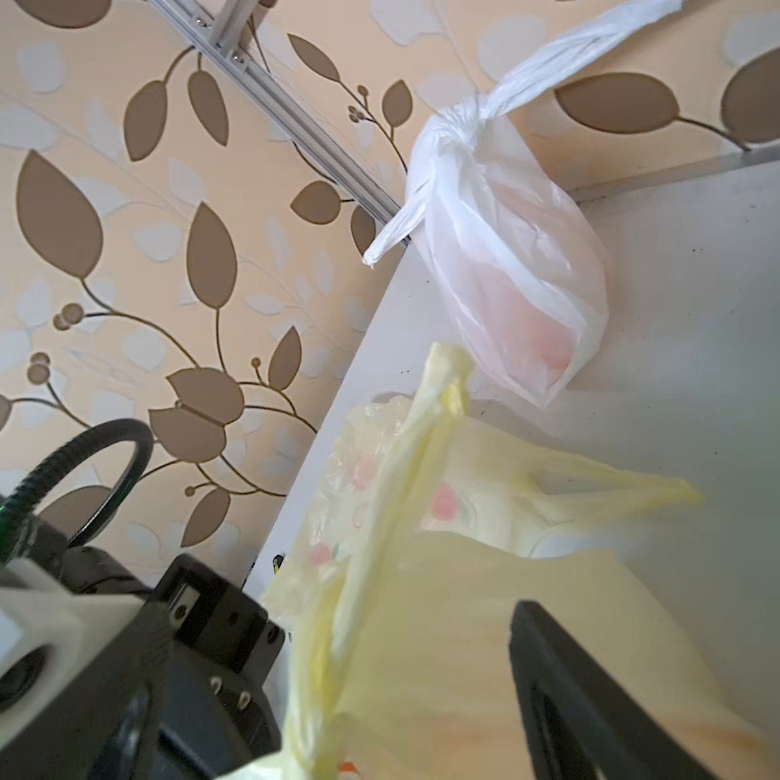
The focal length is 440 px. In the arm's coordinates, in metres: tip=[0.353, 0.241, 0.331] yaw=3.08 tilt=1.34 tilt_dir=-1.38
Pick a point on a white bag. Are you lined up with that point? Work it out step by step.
White bag: pixel (509, 245)
Spot straight below the gripper: (749, 761)
Offset right in the picture ≈ 0.032 m, after correcting for the viewing angle (in raw pixels, the point is left of the landing spot)
Offset up in the picture ≈ 0.306 m
Picture right, in the arm's axes = (cos(yaw), sin(yaw)) = (cos(3.08), sin(3.08)) = (-0.998, 0.062)
Picture up, in the arm's axes = (-sin(yaw), cos(yaw)) = (-0.062, -0.998)
Move = offset right × picture right + offset up × picture up = 0.032 × (-0.998, 0.062) + 0.306 × (-0.062, -0.998) = (-0.051, -0.303) m
New position = tip + move = (0.353, 0.241) + (-0.051, -0.303) = (0.302, -0.062) m
Length of the move = √((-0.051)² + (-0.303)²) = 0.307 m
Lined up (within 0.02 m)? 0.307 ≥ 0.02, so no
